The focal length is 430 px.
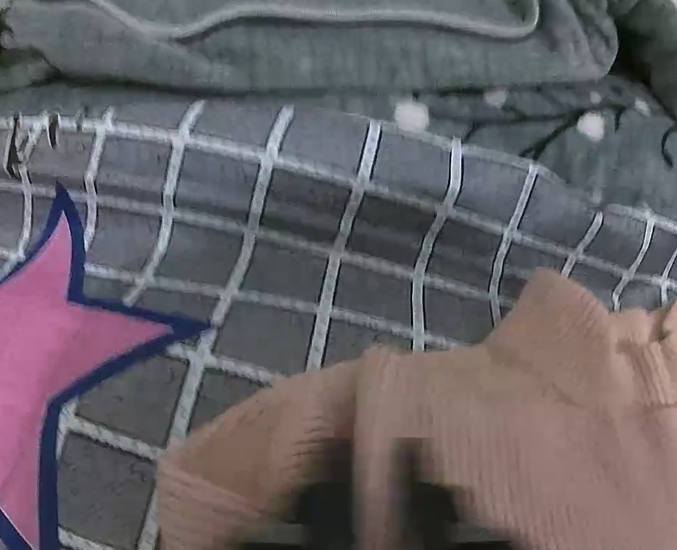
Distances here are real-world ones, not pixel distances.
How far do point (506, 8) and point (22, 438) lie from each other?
332mm

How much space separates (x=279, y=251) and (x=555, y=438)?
0.473 feet

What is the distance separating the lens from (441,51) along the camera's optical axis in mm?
214

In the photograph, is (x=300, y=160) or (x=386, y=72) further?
(x=386, y=72)

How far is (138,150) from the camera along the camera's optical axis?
0.177 m

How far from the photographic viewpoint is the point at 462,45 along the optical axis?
21.4cm

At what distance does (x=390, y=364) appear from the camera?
143mm

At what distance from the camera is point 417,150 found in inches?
7.81

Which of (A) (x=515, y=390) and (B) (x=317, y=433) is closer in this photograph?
(B) (x=317, y=433)

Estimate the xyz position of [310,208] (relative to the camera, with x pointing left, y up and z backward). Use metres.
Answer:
(0.013, 0.031, -0.195)

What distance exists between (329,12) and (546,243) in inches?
6.87

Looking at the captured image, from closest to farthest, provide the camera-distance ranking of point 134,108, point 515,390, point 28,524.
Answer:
1. point 28,524
2. point 515,390
3. point 134,108

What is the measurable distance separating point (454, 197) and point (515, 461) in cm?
12.5

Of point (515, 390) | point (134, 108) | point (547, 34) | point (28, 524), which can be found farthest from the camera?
point (547, 34)

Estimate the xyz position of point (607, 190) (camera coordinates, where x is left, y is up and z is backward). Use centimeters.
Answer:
(-15.1, 5.5, -20.6)

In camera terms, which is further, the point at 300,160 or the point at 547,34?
the point at 547,34

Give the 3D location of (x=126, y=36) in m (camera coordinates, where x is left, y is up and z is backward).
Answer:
(0.118, 0.137, -0.188)

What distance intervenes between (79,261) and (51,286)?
0.066ft

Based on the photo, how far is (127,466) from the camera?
0.118 meters

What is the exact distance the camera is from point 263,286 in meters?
0.186

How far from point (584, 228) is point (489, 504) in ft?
0.523

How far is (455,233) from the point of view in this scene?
204 millimetres

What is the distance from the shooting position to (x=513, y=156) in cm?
20.7
